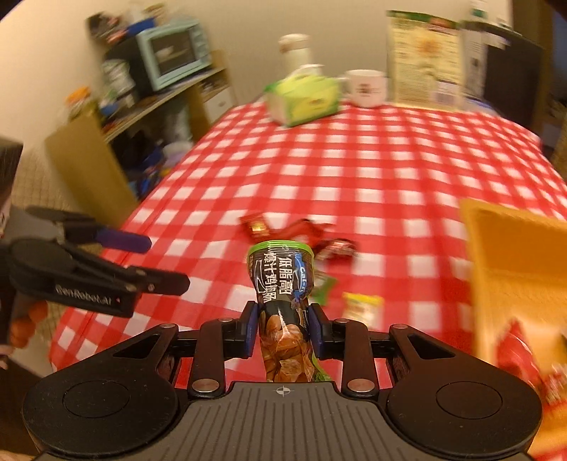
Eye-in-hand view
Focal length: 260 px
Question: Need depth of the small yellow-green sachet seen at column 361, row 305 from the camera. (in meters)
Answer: 0.212 m

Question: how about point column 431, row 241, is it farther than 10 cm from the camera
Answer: yes

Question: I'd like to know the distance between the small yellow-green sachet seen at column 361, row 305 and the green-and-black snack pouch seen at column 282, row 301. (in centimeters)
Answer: 10.3 cm

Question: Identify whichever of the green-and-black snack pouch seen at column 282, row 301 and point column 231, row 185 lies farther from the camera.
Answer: point column 231, row 185

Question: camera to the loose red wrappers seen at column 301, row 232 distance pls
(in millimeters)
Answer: 260 mm

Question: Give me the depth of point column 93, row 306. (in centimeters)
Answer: 11.8 cm

